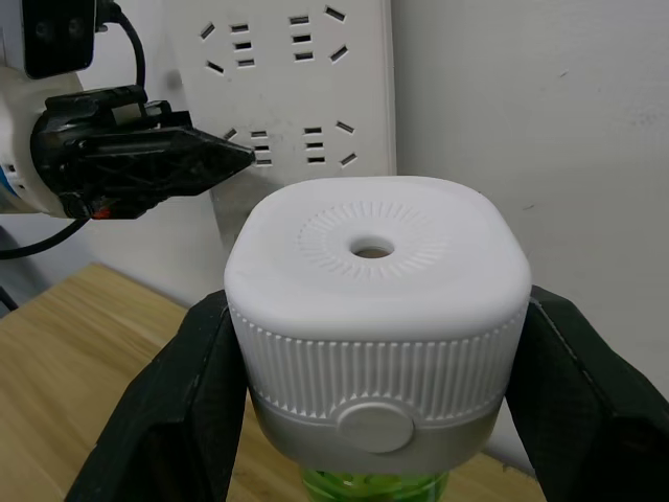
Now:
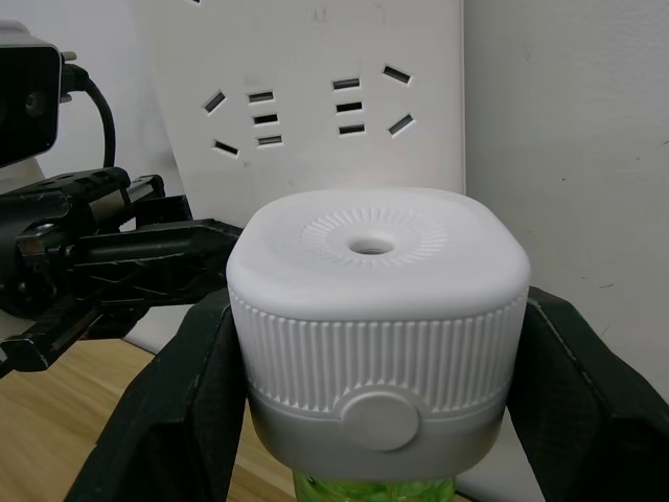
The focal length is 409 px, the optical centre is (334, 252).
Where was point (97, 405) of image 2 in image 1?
[109, 334]
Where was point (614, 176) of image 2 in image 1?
[534, 110]
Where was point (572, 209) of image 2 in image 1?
[504, 141]
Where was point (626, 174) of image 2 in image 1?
[543, 108]
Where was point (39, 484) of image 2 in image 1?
[55, 390]
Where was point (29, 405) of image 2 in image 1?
[50, 330]
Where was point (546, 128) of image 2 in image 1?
[480, 68]
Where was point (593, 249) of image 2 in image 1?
[522, 178]
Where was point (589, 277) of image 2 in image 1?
[520, 204]
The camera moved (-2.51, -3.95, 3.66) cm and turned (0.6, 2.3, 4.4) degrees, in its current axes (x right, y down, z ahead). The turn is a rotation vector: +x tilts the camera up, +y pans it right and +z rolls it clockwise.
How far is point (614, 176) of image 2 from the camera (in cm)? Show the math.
Same point in image 1: (534, 110)
Lens distortion: small
With the camera's turn undone = (534, 110) rotated by (-0.6, -2.3, -4.4) degrees = (502, 103)
Parallax in x = 502 - 614 = -112 px
Pixels from centre = 502 - 334 = 168 px
Depth = (focal length · move right - pixels from centre · move ahead) / parallax = (409 · (-2.51) - 168 · 3.66) / (-112) = (-1026.59 - 614.88) / (-112) = -1641.47 / (-112) = 14.7 cm
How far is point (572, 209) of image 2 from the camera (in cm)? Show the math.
Same point in image 1: (504, 141)
Lens distortion: small
With the camera's turn undone = (504, 141) rotated by (-0.6, -2.3, -4.4) degrees = (476, 135)
Parallax in x = 476 - 572 = -96 px
Pixels from centre = 476 - 334 = 142 px
Depth = (focal length · move right - pixels from centre · move ahead) / parallax = (409 · (-2.51) - 142 · 3.66) / (-96) = (-1026.59 - 519.72) / (-96) = -1546.31 / (-96) = 16.1 cm
